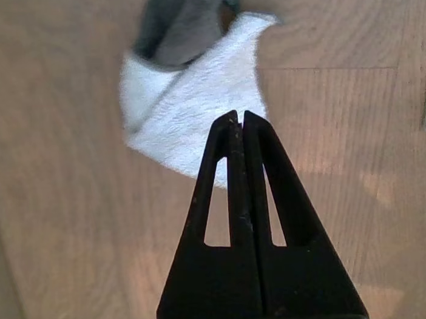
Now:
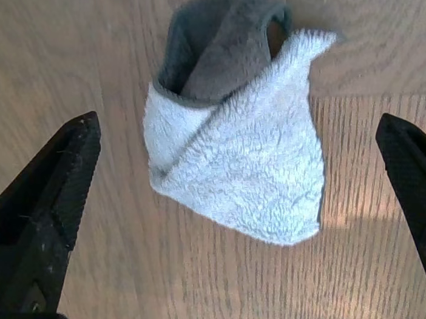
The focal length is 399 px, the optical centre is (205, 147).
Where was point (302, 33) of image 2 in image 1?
[247, 15]
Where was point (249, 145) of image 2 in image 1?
[205, 104]
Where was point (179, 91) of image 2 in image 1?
[149, 58]
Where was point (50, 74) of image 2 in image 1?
[40, 48]
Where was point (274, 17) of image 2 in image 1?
[224, 1]
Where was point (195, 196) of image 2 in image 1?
[162, 149]
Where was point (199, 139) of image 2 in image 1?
[165, 98]
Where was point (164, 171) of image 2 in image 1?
[136, 128]
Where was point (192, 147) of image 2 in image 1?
[159, 105]
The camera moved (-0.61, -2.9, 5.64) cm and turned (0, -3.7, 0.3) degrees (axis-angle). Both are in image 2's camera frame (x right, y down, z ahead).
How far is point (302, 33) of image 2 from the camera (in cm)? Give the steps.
Same point in image 1: (247, 15)
Lens distortion: small
Without the rotation = (247, 15) rotated by (0, 3.7, -0.3) degrees = (273, 14)
Parallax in x = 273 − 302 = -29 px
Pixels from centre = 273 − 205 = 68 px
Depth = (focal length × move right − pixels from centre × move ahead) ÷ parallax = (399 × (-0.61) − 68 × 5.64) ÷ (-29) = (-243.39 − 383.52) ÷ (-29) = -626.91 ÷ (-29) = 21.6 cm
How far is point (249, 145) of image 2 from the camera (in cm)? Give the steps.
Same point in image 1: (205, 104)
Lens distortion: small
Without the rotation = (205, 104) rotated by (0, 3.7, -0.3) degrees = (231, 104)
Parallax in y = 104 − 145 = -41 px
Pixels from centre = 104 − 147 = -43 px
Depth = (focal length × move down − pixels from centre × move ahead) ÷ parallax = (399 × (-2.9) − (-43) × 5.64) ÷ (-41) = (-1157.1 − (-242.52)) ÷ (-41) = -914.58 ÷ (-41) = 22.3 cm
